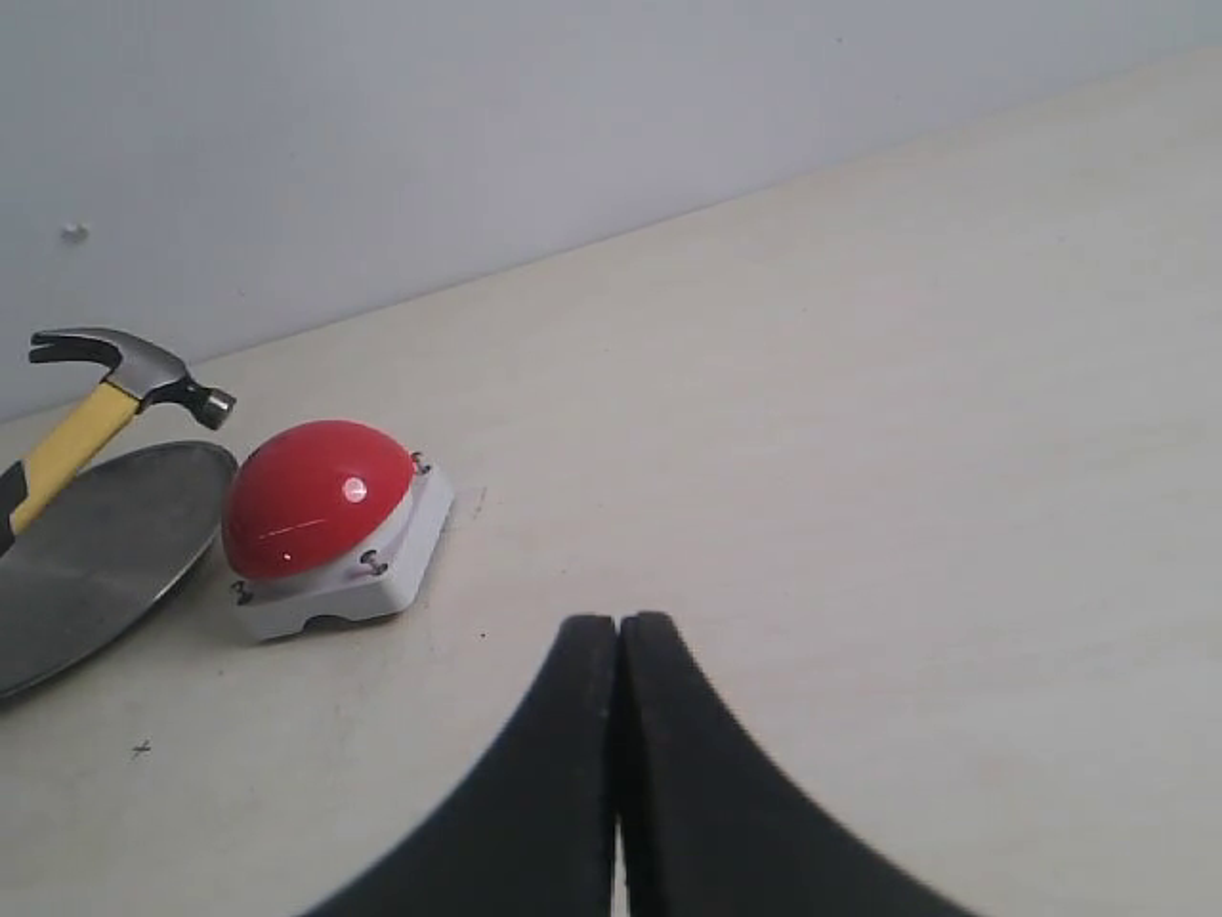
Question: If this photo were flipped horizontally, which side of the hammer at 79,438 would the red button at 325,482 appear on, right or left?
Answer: left

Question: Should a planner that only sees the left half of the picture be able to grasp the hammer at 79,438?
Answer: yes

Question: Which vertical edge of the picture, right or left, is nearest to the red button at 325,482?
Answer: left

